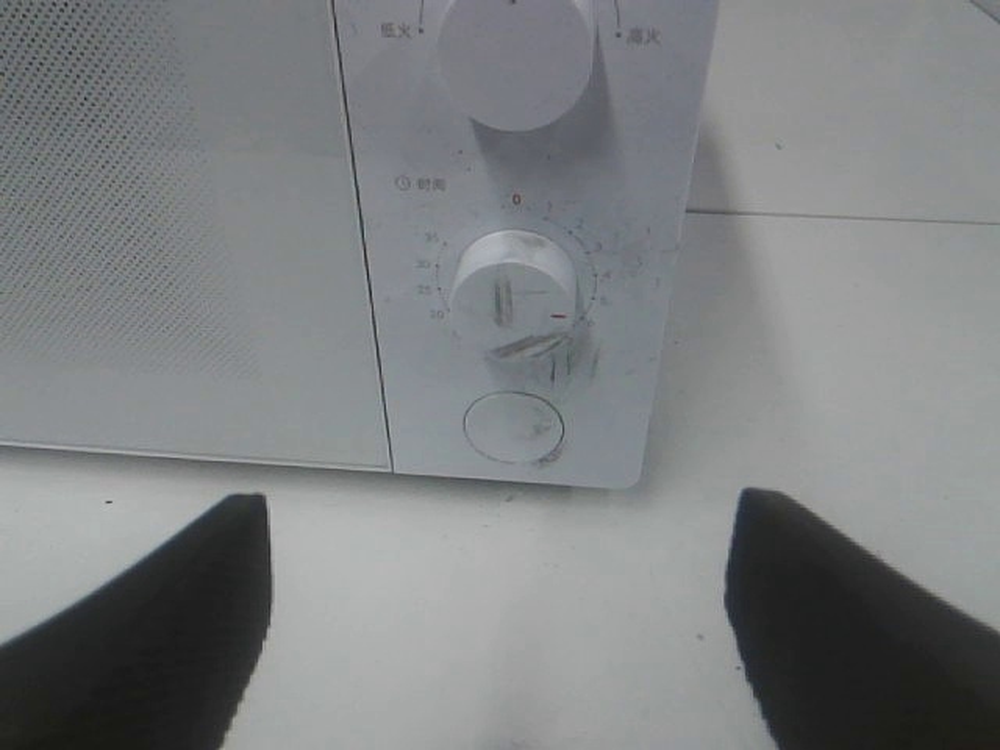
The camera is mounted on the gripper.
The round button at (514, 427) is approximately 0.035 m in width.
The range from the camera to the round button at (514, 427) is 0.276 m.
